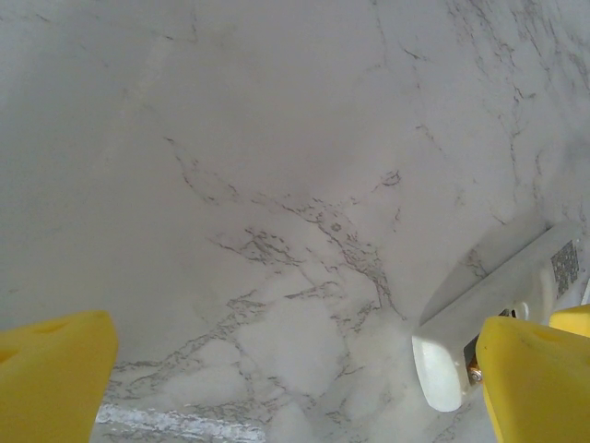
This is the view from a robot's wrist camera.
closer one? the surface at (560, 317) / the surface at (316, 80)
The surface at (316, 80).

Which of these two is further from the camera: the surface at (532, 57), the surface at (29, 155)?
The surface at (532, 57).

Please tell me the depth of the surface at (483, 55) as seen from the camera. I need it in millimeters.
About 231 millimeters.

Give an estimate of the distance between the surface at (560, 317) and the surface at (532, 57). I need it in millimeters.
About 183 millimeters.

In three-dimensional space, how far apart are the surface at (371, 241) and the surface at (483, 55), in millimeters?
About 149 millimeters.

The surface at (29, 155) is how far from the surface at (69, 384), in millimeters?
About 77 millimeters.

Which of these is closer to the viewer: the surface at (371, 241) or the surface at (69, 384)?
The surface at (69, 384).

